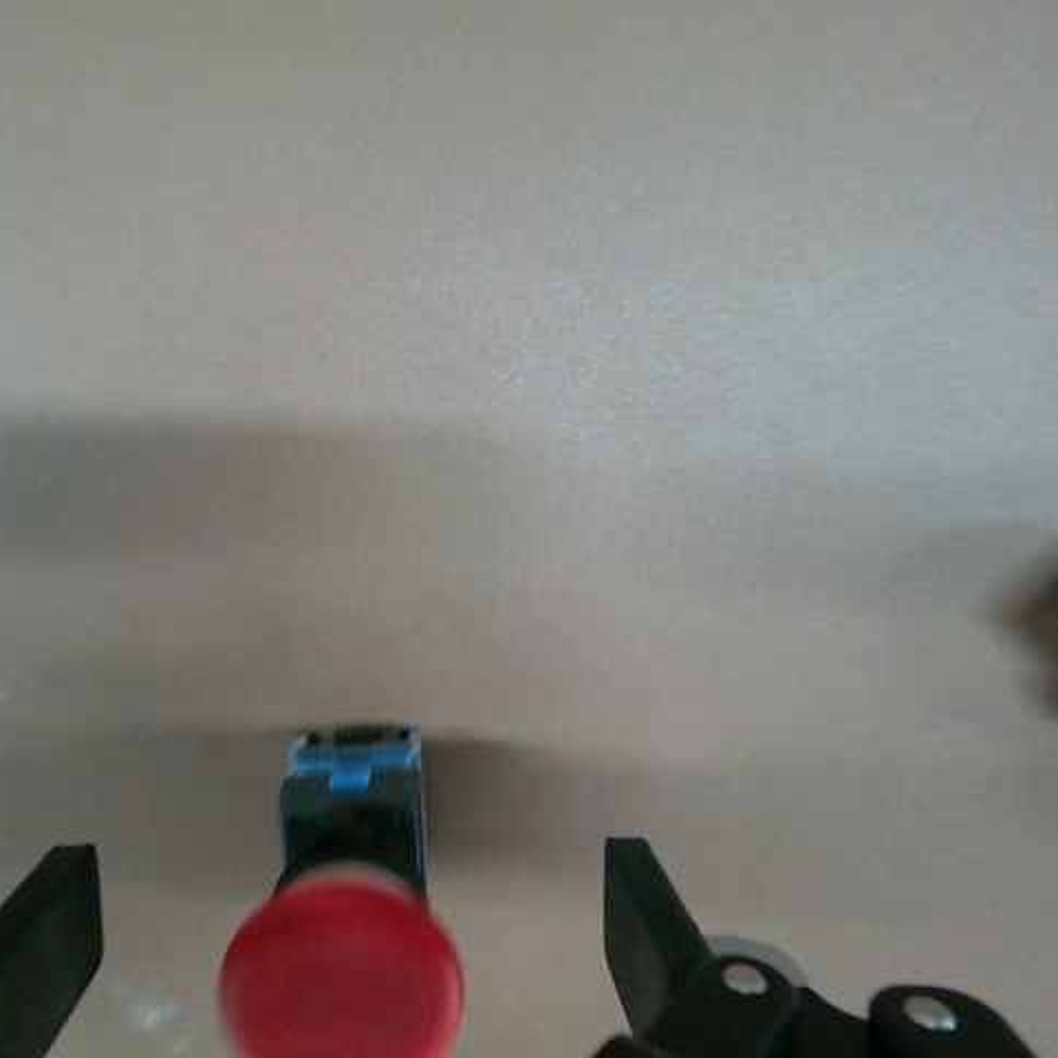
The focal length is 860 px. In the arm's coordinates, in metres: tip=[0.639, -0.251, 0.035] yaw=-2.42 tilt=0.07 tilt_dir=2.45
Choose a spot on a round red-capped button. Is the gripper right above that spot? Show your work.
Round red-capped button: pixel (342, 970)
Spot straight below the gripper: (356, 861)
Error right in the image ≈ -0.001 m
Error up in the image ≈ -0.004 m
Image right, in the arm's axes = (cos(yaw), sin(yaw)) = (cos(-2.42), sin(-2.42)) = (-0.751, -0.661)
Image up, in the arm's axes = (-sin(yaw), cos(yaw)) = (0.661, -0.751)
Move = error right × image right + error up × image up = -0.001 × (-0.751, -0.661) + (-0.004) × (0.661, -0.751) = (-0.002, 0.004) m
Target = tip + move = (0.639, -0.251) + (-0.002, 0.004) = (0.637, -0.247) m
Distance to move = √((-0.002)² + 0.004²) = 0.004 m
Lined up (within 0.02 m)? 0.004 < 0.02, so yes
